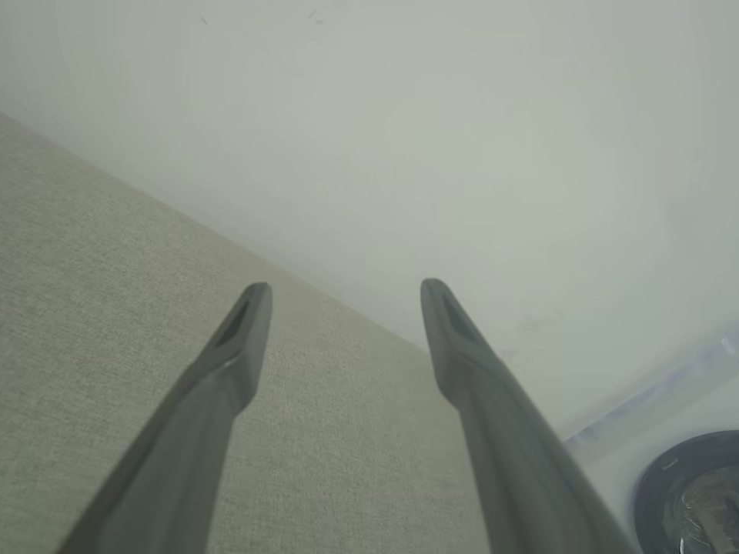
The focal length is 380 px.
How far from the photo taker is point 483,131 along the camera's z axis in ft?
1.932

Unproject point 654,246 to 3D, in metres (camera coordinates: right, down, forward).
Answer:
(0.611, -0.065, 0.797)

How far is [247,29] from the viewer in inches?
17.92

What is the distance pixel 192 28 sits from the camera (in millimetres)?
444

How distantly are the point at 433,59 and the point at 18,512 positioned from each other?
0.599m

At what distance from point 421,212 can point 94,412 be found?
0.539 meters

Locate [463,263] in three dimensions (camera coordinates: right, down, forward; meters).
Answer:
(0.180, -0.026, 0.723)

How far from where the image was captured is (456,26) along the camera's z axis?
499 millimetres

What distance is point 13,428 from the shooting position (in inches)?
6.59

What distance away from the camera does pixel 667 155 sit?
678 millimetres

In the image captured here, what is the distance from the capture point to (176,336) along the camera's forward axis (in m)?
0.269

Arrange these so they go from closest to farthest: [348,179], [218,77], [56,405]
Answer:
[56,405] < [218,77] < [348,179]

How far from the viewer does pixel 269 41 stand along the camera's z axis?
0.467 meters

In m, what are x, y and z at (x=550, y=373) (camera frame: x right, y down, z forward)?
(0.461, 0.246, 0.965)

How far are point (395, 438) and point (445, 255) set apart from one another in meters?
0.411

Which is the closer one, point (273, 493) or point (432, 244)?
point (273, 493)

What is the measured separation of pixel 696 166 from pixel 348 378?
794mm

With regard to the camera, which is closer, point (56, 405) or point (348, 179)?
point (56, 405)

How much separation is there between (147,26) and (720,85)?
35.44 inches

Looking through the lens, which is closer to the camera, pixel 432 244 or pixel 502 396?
pixel 502 396

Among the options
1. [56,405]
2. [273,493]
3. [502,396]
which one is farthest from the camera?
[273,493]

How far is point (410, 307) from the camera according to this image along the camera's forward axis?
0.754 metres

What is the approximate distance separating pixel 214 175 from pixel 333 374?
0.359 meters
